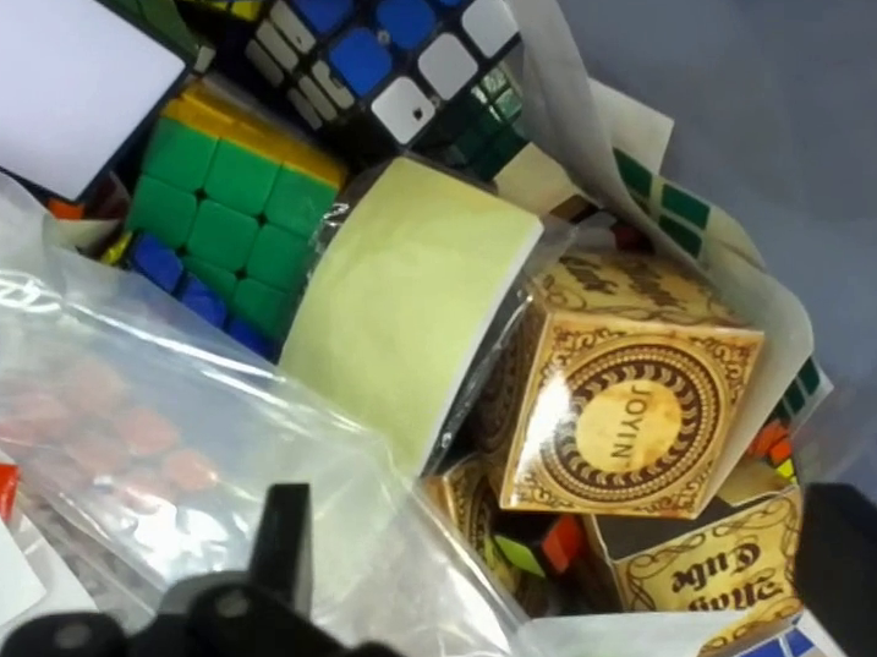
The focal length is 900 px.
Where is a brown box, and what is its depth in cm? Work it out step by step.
Location: (623, 371)
Edge pixels: (504, 354), (727, 432)
Size in pixels = √((727 − 504)² + (432 − 354)²) = 236 px
Actual size ≈ 6.2 cm
Distance = focal length × actual size ÷ size in pixels = 900 × 6.2 ÷ 236 = 23.6 cm
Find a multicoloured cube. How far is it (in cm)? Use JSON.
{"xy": [31, 56], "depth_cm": 21.3}
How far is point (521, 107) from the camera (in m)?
0.30
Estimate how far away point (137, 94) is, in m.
0.23
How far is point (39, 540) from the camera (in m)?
0.24
